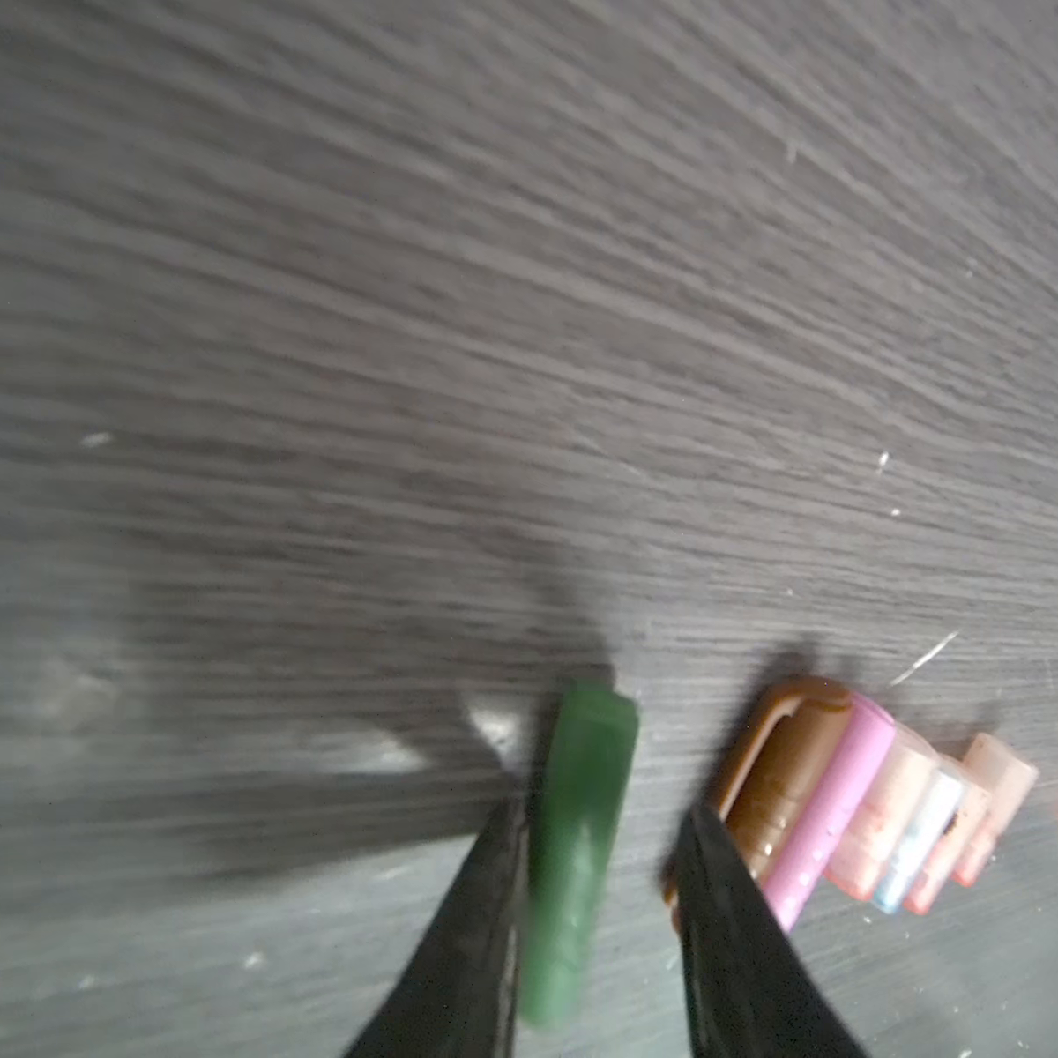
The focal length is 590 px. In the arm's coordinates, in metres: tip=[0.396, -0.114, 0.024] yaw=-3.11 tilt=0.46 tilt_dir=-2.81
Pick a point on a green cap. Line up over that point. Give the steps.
Green cap: pixel (578, 843)
Where the gripper would land: (588, 837)
Gap right in the picture ≈ -0.002 m
Gap up in the picture ≈ -0.001 m
Picture right, in the arm's axes = (cos(yaw), sin(yaw)) = (cos(-3.11), sin(-3.11)) = (-1.000, -0.032)
Picture up, in the arm's axes = (-sin(yaw), cos(yaw)) = (0.032, -1.000)
Move = gap right · picture right + gap up · picture up = -0.002 · (-1.000, -0.032) + (-0.001) · (0.032, -1.000) = (0.002, 0.001) m
Target = tip + move = (0.396, -0.114) + (0.002, 0.001) = (0.398, -0.113) m
Length of the move = √(0.002² + 0.001²) = 0.002 m
Lined up before the move (within 0.02 m)? 0.002 < 0.02, so yes
